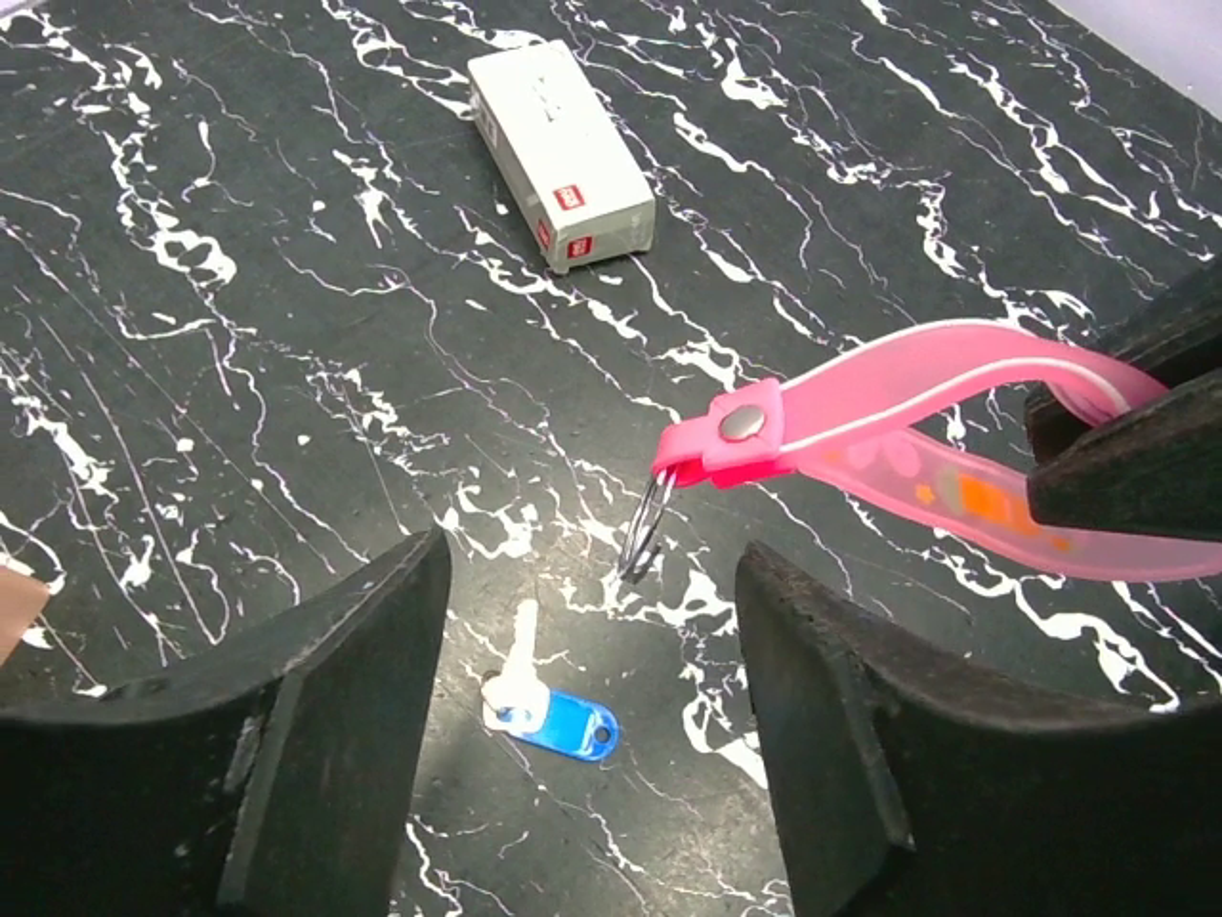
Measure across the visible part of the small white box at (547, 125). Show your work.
True span: about 11.9 cm
Edge pixels: (508, 50), (614, 255)
Span in pixels = sqrt((614 - 508)^2 + (255 - 50)^2) = 231 px
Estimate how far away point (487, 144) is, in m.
0.395
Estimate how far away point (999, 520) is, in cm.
12.1
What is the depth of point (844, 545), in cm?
34.3
